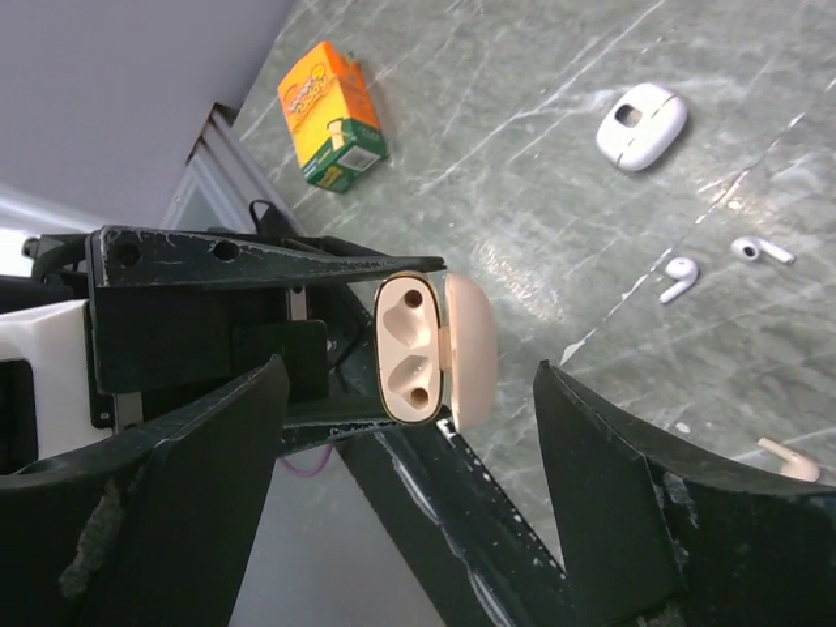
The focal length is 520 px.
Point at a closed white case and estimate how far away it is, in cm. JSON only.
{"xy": [642, 126], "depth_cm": 32.6}
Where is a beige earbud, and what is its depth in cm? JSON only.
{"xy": [788, 457], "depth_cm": 28.2}
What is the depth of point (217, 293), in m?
0.214
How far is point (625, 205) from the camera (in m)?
0.353
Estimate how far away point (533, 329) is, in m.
0.389
